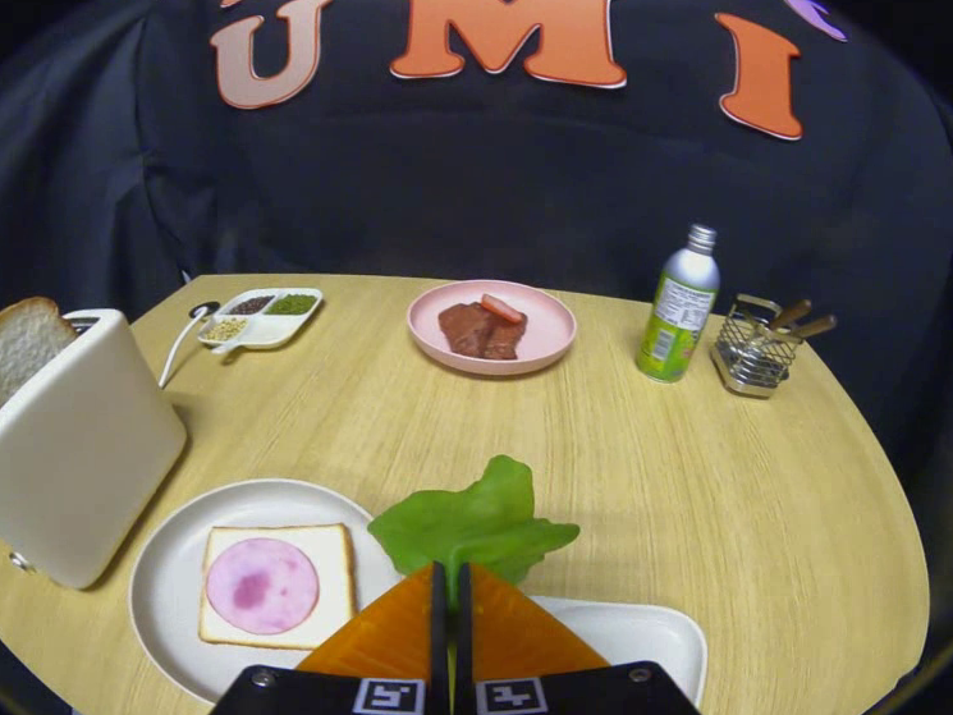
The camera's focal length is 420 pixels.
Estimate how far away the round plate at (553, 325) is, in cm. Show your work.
Actual size ≈ 20.6 cm
Opposite edges: (409, 328), (576, 328)
Size in the image = 576 - 409 = 167 px
Distance = focal length · actual size / size in the image = 420 · 20.6 / 167 = 51.8 cm
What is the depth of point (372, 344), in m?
0.498
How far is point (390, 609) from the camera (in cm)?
10.7
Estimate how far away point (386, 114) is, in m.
0.538
